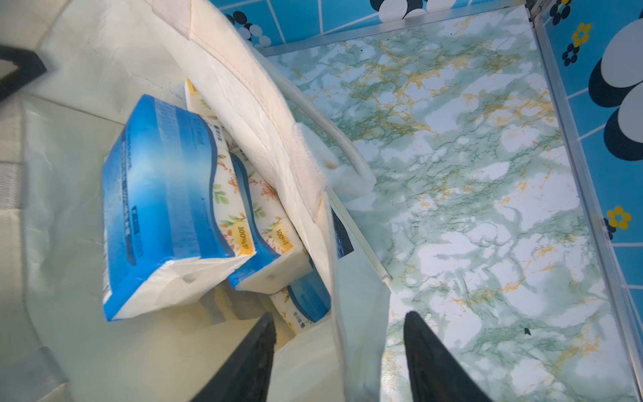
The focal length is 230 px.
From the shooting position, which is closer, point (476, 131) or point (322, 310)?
point (322, 310)

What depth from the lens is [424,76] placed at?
0.407 meters

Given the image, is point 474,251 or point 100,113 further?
point 474,251

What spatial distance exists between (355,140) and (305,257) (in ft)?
0.810

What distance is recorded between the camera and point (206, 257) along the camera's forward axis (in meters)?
0.139

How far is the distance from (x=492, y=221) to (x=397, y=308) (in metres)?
0.192

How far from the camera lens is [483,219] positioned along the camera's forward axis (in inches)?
13.77

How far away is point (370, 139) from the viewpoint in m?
0.398

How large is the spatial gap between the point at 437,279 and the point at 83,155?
449 mm

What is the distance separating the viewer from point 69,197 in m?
0.212

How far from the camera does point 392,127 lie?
0.397m

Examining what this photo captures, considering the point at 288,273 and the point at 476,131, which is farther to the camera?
the point at 476,131

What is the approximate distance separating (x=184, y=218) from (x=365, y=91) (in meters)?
0.369

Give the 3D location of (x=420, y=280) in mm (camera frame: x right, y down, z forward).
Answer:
(132, 119, 344)

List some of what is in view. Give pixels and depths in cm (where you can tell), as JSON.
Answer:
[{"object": "blue pack", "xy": [159, 208], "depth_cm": 13.9}, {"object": "loop handle", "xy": [336, 136]}]

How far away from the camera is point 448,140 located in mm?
380

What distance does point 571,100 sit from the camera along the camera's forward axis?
37.9cm

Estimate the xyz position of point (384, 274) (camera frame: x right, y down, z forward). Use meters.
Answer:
(0.078, 0.112, 0.348)
